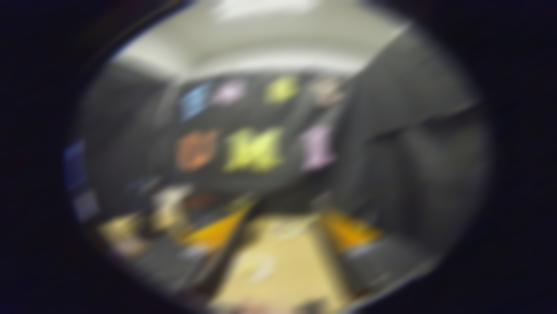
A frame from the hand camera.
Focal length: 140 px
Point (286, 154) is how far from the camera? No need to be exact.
approx. 38 inches
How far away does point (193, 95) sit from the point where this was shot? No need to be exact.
approx. 40 inches
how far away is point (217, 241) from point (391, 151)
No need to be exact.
approx. 38 inches
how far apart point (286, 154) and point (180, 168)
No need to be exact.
approx. 36 inches
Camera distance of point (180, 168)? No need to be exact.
approx. 38 inches
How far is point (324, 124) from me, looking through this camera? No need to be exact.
approx. 38 inches
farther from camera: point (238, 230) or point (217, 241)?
point (238, 230)
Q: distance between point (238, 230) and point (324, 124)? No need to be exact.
approx. 39 inches
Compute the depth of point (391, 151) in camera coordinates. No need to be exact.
approx. 26 inches
